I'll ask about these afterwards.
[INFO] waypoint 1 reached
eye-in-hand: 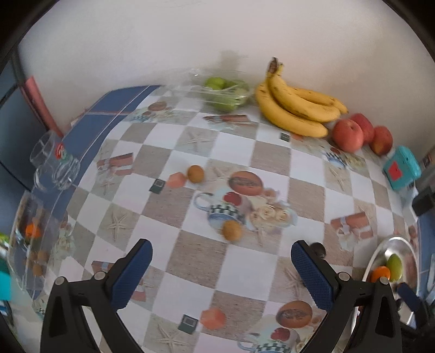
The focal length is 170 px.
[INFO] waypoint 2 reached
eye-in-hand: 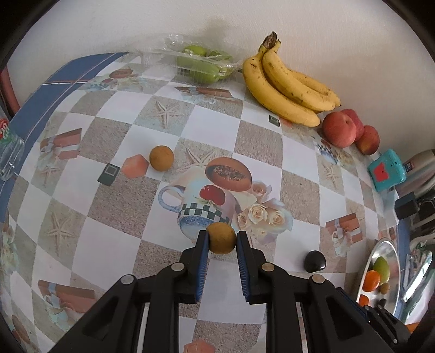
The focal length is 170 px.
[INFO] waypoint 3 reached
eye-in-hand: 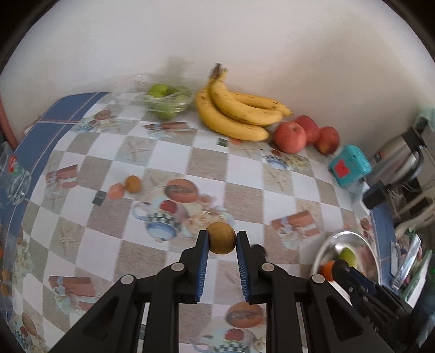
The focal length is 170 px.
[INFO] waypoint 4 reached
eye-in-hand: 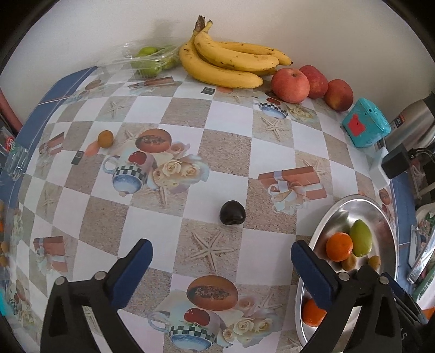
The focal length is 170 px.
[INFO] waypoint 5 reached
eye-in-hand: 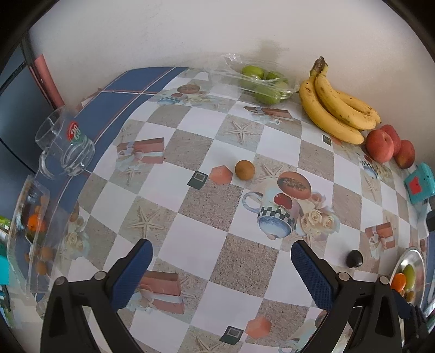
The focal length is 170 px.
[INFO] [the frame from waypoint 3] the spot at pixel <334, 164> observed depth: 35 centimeters
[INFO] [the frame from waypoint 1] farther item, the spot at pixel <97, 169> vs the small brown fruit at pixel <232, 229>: the spot at pixel <97, 169>
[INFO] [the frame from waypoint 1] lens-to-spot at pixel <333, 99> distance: 26 centimeters
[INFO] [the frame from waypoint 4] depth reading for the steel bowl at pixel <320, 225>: 15 centimeters
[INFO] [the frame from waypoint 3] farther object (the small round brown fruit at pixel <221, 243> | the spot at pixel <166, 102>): the spot at pixel <166, 102>
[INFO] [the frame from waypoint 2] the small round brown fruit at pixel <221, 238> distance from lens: 12 centimeters
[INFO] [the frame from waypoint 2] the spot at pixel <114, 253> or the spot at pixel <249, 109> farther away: the spot at pixel <249, 109>
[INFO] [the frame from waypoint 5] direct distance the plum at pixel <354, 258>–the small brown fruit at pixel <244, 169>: 19 centimeters
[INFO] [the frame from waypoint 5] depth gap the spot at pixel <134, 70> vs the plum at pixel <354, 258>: 24 centimeters
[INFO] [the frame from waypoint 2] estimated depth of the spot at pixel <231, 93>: 25 centimeters
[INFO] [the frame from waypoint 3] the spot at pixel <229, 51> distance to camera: 29 centimeters
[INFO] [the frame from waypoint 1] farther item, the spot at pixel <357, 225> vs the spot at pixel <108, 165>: the spot at pixel <108, 165>
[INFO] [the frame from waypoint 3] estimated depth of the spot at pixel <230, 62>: 31 centimeters
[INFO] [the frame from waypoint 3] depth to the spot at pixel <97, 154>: 24 centimeters
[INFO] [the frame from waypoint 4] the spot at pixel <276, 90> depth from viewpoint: 25 centimeters
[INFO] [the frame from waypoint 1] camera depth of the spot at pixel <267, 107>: 28 centimeters
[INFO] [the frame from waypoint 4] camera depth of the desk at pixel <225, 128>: 22 centimeters
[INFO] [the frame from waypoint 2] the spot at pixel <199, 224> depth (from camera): 15 centimeters
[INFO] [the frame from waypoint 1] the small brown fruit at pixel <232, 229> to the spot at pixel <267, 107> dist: 24 centimeters
